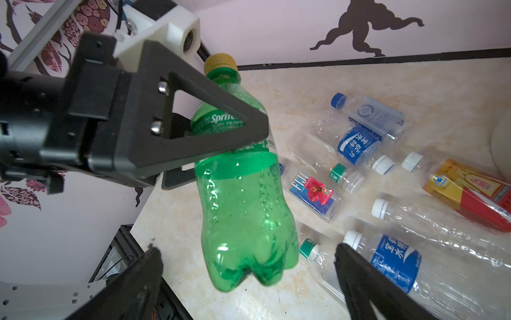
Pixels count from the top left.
(1) To get the green plastic bottle seen at column 237, row 186 sliding away from the blue-capped bottle seen at column 382, row 120, which side of it do I hit, left or right, camera view?
(A) right
(B) left
Solution: A
(2) Excluding the object nearer the right edge of the view, which one remains, the green plastic bottle seen at column 237, row 186 or the blue-capped bottle seen at column 382, row 120?
(A) the green plastic bottle
(B) the blue-capped bottle
Solution: A
(3) Scanning the photo from top to bottom, do you reach the blue-capped bottle seen at column 382, row 120 before the green plastic bottle seen at column 237, row 186?
(A) yes
(B) no
Solution: A
